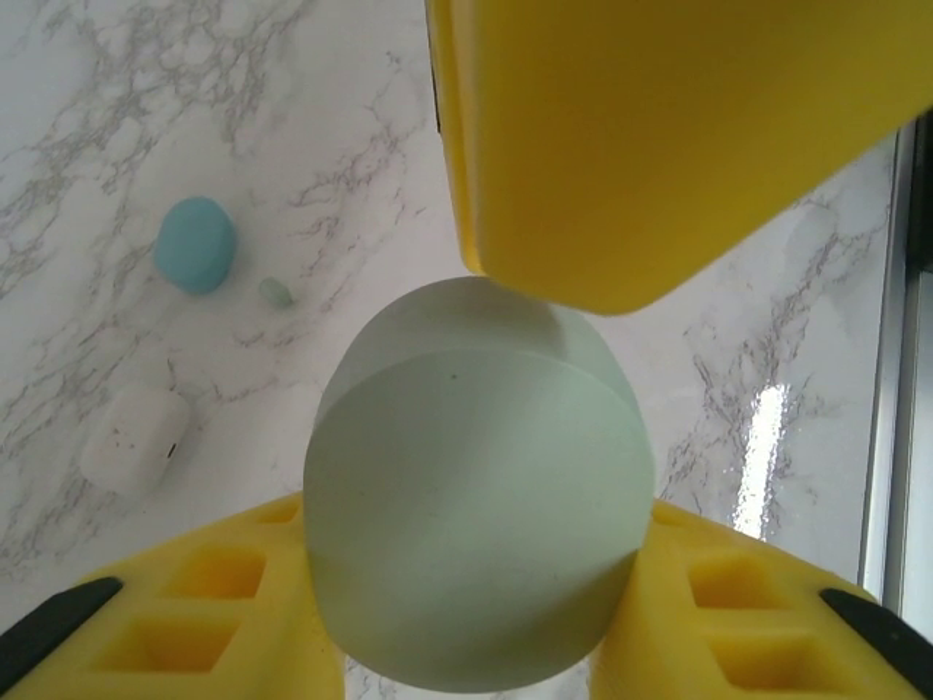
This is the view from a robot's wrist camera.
- How much is the width of the teal oval case at [194, 242]? Measure in inches. Number only.
= 1.8
- How much is the width of the whitish case at [134, 433]? Measure in inches. Number only.
= 1.6
- Measure longest side of the whitish case at [134, 433]. Measure in inches. Number only.
= 2.4
- Give the 3D distance separating the tiny teal earbud at [274, 292] and the pale green charging case at [474, 496]. Measure in inches. Number only.
= 12.2
- Next, the distance between the teal oval case at [194, 242] and the marble table at [147, 88]. Measure in inches. Number only.
= 6.8
- Tell me how far into the scene the whitish case at [134, 433] sits, measured from the camera. Measure in inches. Number only.
= 12.0
